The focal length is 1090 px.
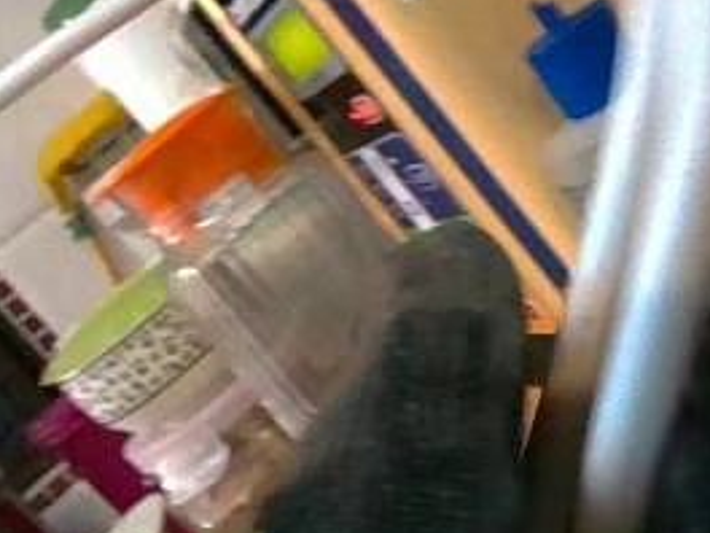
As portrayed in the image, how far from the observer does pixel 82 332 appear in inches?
23.01

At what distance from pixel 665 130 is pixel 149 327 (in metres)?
0.453

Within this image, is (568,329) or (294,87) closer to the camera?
(568,329)

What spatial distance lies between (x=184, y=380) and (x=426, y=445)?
45.2 centimetres

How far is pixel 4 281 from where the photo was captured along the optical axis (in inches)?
36.85

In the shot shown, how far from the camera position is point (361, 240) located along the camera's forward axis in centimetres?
44.7

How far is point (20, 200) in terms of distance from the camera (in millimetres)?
929

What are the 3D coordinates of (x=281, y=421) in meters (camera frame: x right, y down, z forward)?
(-0.031, 0.066, 0.477)

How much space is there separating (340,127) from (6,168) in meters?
0.564

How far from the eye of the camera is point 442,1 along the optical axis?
1.116ft

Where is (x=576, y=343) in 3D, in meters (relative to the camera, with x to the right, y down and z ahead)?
(0.014, 0.005, 0.068)

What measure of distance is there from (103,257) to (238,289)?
0.513 m

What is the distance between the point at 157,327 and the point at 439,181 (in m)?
0.170

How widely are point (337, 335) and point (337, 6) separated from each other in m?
0.142

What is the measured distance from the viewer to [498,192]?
36.4cm

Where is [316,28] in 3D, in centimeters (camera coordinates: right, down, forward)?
(-1.3, -8.5, 38.4)

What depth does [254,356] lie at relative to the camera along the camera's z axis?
0.459 metres

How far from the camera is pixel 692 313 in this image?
6.3 cm

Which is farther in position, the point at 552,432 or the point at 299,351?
the point at 299,351

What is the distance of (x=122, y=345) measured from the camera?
0.502m

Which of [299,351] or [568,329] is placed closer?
[568,329]
